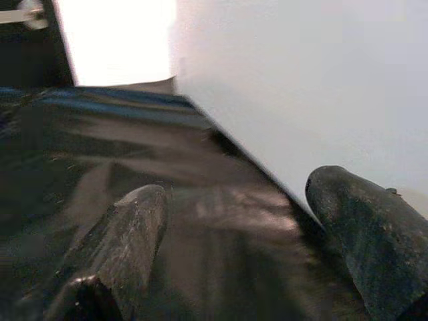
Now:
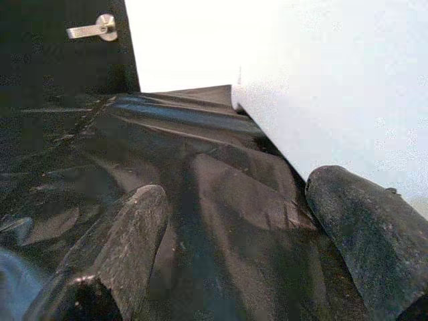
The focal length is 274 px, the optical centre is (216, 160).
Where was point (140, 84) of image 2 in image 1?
[77, 77]
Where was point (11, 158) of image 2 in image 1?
out of view
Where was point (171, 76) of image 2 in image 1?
[111, 69]
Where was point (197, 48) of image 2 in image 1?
[138, 40]
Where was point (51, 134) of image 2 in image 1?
out of view
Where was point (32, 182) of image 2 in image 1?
out of view
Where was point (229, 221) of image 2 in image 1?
hidden
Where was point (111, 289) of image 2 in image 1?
on the gripper
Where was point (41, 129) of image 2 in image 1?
out of view
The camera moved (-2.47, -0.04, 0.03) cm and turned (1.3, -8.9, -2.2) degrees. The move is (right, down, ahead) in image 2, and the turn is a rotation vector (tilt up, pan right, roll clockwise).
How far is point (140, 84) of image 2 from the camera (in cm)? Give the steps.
Same point in image 1: (77, 77)
Lens distortion: small
Without the rotation = (77, 77) rotated by (-1.3, 8.9, 2.2) degrees = (131, 84)
Parallax in x = 131 - 140 = -9 px, too small to triangulate
Depth ≈ 65.1 cm
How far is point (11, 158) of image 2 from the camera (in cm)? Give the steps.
Same point in image 1: out of view, so can't triangulate
Depth ≈ 32.5 cm
